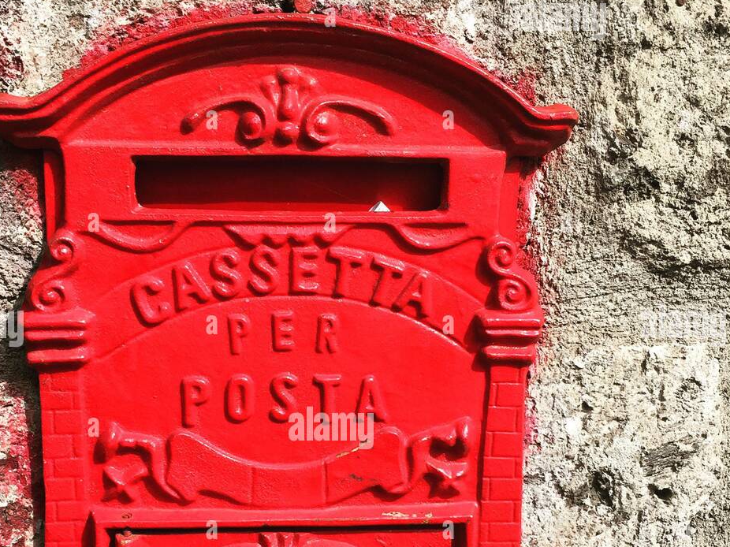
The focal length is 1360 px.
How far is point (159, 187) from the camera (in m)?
0.703
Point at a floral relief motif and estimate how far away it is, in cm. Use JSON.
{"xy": [289, 111], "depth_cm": 68.3}
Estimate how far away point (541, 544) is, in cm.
75.6
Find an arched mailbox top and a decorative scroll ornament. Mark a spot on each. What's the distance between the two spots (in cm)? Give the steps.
Arched mailbox top: pixel (285, 93), depth ≈ 68.4 cm
Decorative scroll ornament: pixel (267, 481), depth ≈ 71.4 cm
Gap in the image plane ≈ 19.7 cm
Depth gap = 71.4 − 68.4 = 3.0 cm
Straight-line distance = √(gap in the image plane² + depth gap²) = √(19.7² + 3.0²) = 19.9 cm
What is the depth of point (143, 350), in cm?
70.0
